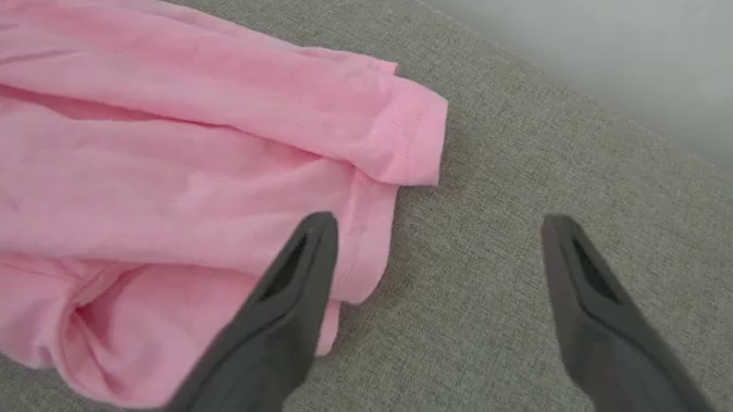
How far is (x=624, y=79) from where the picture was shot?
36.3 cm

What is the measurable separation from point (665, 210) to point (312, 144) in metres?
0.172

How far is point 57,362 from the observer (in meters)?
0.177

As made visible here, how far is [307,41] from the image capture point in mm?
266

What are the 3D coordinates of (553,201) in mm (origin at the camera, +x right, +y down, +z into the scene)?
(86, -2, 242)

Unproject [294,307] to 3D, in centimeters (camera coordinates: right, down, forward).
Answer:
(-1.0, 1.5, 8.3)

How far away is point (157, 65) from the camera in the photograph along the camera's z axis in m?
0.225

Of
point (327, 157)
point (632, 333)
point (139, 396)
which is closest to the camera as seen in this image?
point (632, 333)

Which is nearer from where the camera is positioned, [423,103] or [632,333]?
[632,333]

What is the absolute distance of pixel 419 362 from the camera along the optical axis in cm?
20.4

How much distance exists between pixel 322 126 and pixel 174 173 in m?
0.057

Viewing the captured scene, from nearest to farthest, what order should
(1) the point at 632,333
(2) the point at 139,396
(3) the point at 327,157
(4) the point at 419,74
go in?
(1) the point at 632,333 → (2) the point at 139,396 → (3) the point at 327,157 → (4) the point at 419,74

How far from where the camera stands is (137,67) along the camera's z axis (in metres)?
0.221

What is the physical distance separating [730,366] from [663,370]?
19.1 cm

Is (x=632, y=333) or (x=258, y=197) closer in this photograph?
(x=632, y=333)

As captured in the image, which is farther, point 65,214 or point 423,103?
point 423,103

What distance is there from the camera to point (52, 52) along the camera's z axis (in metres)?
0.217

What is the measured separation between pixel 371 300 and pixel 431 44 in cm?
14.4

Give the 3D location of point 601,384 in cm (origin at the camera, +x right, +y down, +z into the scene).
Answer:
(3.4, 2.6, 7.6)

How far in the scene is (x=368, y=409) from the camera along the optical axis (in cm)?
19.6

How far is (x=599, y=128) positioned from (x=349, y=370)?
0.175 meters

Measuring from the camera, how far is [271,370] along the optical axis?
0.078 m

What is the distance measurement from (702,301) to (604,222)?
0.181ft
